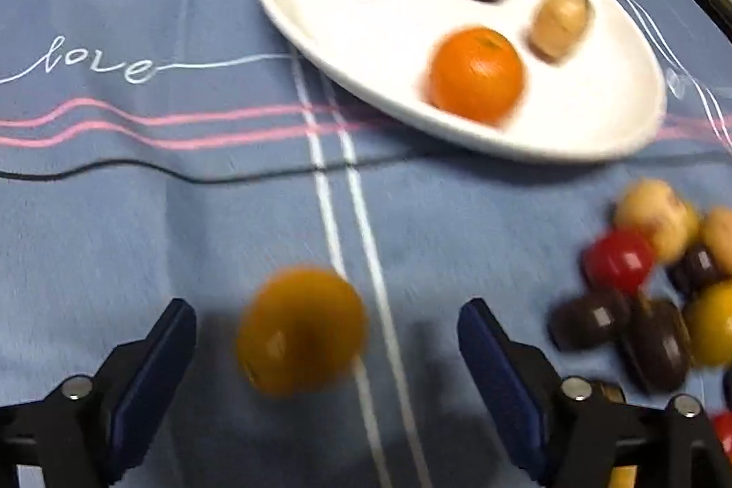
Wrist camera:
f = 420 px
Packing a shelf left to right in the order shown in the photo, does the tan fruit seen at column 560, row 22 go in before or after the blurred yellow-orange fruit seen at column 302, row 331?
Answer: after
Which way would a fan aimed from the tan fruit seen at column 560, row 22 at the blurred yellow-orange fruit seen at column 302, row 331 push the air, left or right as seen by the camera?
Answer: left
